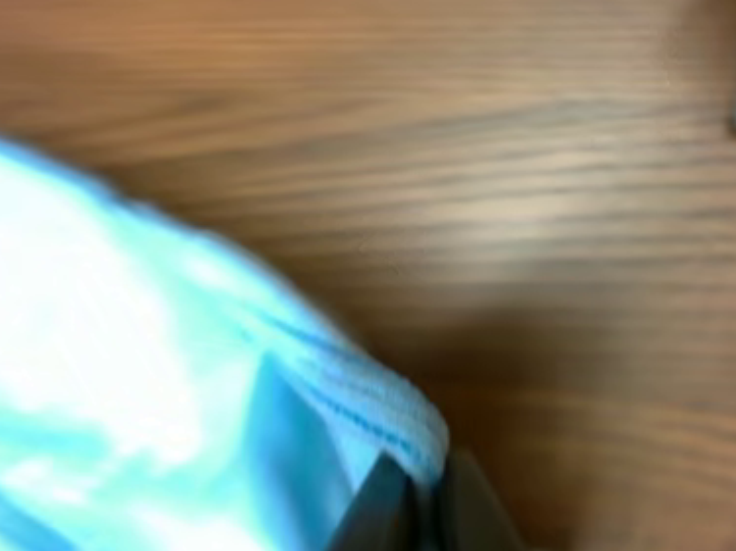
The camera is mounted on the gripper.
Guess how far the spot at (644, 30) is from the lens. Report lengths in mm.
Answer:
239 millimeters
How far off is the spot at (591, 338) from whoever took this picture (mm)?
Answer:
247 millimeters
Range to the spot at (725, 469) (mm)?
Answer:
235 millimeters
